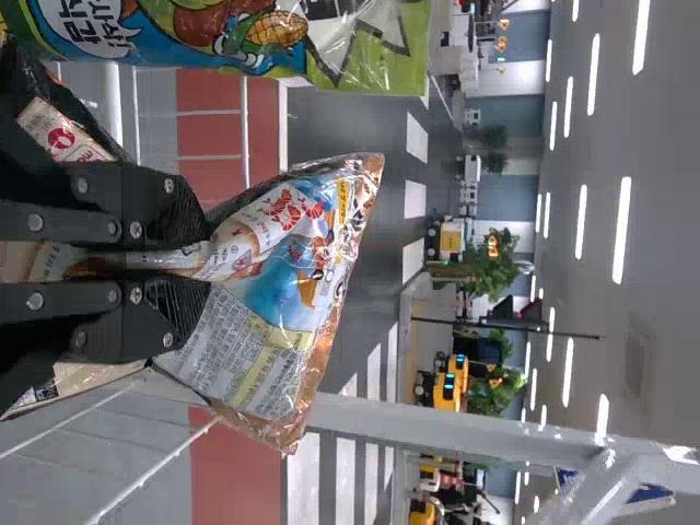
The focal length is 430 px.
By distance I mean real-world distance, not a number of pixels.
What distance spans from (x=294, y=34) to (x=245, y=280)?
118mm

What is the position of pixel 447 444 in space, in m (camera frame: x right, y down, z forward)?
(0.051, 0.101, 0.234)

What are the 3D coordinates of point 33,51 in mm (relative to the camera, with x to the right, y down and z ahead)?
(-150, -98, 200)

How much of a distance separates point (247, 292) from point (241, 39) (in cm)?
11.8

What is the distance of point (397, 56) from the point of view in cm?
22.0

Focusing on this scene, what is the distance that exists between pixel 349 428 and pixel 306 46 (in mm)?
207

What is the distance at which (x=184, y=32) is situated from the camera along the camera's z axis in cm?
19.1

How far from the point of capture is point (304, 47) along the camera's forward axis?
0.669ft

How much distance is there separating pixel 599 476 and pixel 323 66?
0.773 feet

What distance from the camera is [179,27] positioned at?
190mm

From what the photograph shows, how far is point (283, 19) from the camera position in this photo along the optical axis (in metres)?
0.193

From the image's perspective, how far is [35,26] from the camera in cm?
18.9

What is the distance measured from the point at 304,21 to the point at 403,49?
53mm

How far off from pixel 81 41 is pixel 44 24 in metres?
0.015

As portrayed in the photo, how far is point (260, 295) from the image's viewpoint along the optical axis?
16.7 cm

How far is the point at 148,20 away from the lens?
187 mm

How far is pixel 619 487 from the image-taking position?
190 mm

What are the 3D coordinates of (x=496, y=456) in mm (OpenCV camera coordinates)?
(75, 105, 228)
